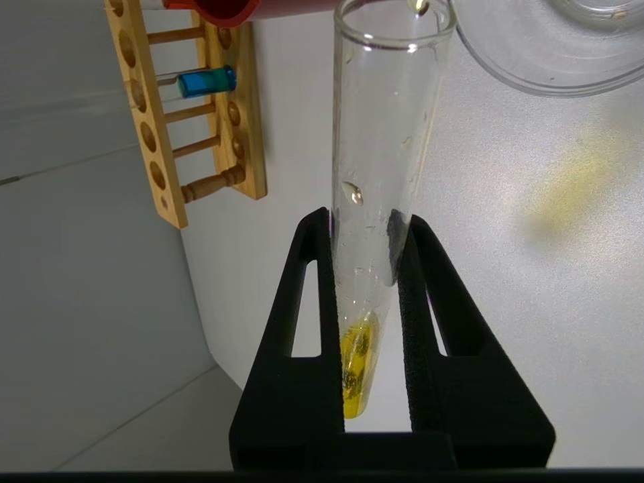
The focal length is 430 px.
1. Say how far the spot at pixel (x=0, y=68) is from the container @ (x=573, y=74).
18.9 inches
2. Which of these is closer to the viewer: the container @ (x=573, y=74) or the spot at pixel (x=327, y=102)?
the container @ (x=573, y=74)
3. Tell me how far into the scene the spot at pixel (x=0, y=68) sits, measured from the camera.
16.1 inches
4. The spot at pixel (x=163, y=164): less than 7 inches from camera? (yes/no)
no
